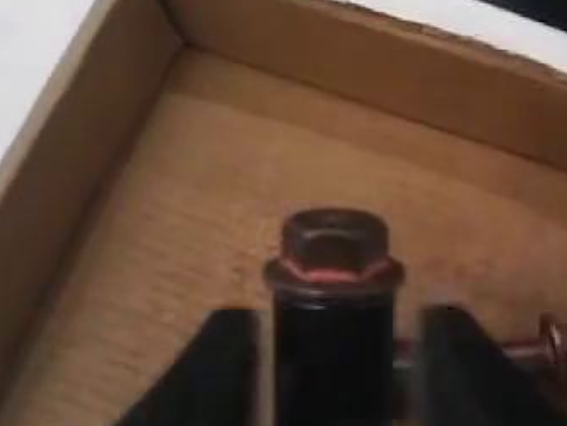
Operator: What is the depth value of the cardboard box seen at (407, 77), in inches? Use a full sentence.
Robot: The cardboard box seen at (407, 77) is at a depth of 8.8 inches.
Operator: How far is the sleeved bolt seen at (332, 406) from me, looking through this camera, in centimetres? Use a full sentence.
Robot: From where the picture was taken, the sleeved bolt seen at (332, 406) is about 11.7 centimetres away.
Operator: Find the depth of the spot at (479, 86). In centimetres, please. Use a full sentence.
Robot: Looking through the camera, the spot at (479, 86) is about 21.5 centimetres away.
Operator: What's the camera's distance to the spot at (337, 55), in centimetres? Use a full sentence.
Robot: The spot at (337, 55) sits 22.8 centimetres from the camera.
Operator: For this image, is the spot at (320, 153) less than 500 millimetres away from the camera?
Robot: Yes.
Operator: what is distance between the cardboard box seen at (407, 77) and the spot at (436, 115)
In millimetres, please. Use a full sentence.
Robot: The spot at (436, 115) lies at a distance from the cardboard box seen at (407, 77) of about 17 millimetres.
